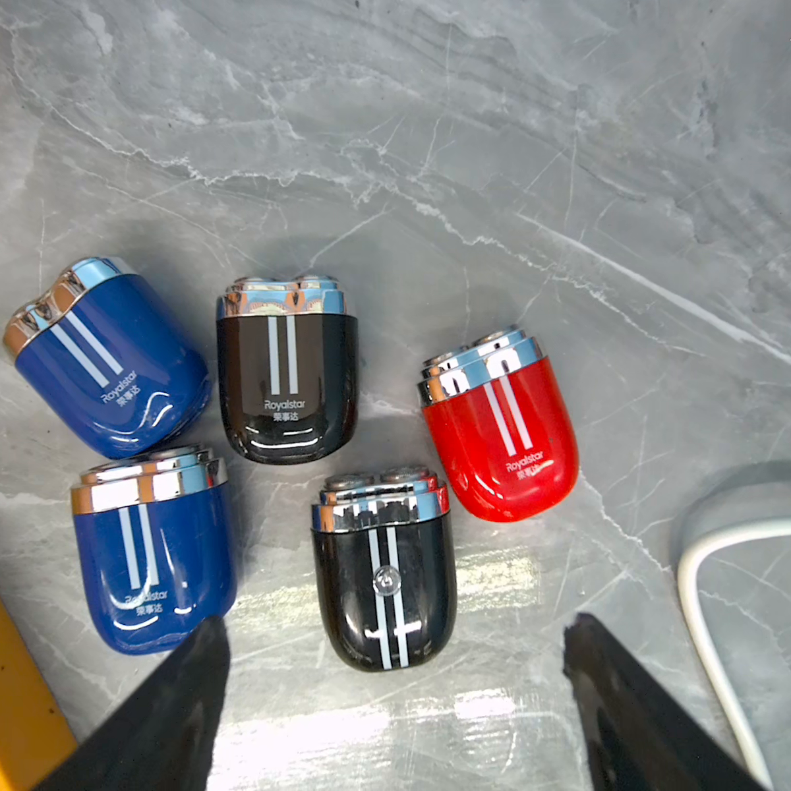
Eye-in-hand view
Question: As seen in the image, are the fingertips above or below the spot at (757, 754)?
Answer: above

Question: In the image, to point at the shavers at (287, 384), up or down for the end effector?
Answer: up

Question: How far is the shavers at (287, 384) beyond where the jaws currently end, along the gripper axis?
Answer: 8.9cm

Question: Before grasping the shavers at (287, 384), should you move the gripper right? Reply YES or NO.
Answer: NO

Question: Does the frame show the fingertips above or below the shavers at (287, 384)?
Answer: below

